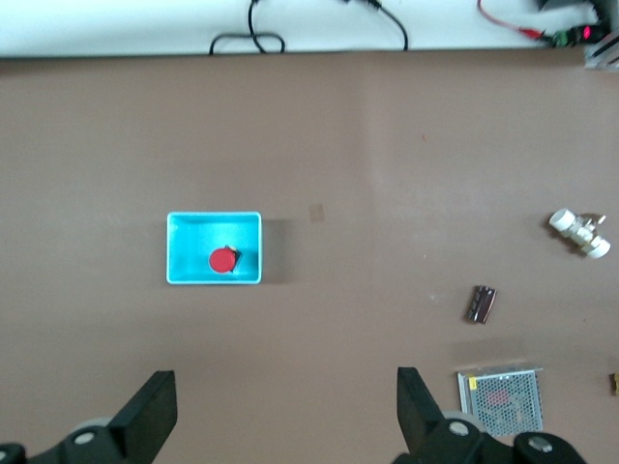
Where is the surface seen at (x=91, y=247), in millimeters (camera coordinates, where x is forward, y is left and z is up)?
(640, 380, -20)

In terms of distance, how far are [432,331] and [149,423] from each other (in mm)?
587

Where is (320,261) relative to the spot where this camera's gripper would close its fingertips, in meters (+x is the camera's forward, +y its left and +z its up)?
(0.479, -0.024, 0.019)

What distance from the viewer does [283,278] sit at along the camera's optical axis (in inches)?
25.28

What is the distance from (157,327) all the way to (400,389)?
58.5 cm

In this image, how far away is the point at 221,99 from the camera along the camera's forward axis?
651mm

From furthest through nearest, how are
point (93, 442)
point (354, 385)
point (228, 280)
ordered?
point (354, 385)
point (228, 280)
point (93, 442)

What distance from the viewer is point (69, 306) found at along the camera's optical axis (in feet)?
2.087

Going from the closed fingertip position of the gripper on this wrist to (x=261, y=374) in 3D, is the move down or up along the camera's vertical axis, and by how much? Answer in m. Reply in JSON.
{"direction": "down", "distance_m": 0.173}

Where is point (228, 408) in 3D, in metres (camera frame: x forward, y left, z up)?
(0.633, 0.142, -0.293)

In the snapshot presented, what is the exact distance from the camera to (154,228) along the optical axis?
0.643 meters

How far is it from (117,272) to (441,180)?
1.904 feet

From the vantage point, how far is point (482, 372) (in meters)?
0.622

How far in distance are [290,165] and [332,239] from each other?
146 millimetres

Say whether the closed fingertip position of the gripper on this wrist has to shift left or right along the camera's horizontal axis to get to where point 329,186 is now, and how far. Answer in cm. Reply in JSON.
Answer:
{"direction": "right", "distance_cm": 3.9}

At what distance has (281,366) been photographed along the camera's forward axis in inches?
25.06

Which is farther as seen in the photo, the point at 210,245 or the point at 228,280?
the point at 210,245

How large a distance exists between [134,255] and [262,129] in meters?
0.310

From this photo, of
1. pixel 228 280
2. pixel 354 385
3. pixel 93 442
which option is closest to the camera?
pixel 93 442

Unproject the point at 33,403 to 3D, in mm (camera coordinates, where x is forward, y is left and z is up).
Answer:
(630, 473, -284)

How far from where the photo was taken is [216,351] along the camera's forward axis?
63.6 cm

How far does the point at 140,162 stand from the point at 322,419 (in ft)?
1.770

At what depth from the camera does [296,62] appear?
65.4 cm

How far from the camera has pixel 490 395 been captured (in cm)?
60.7

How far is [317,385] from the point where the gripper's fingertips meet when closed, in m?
0.509

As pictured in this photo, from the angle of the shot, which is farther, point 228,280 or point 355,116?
point 355,116
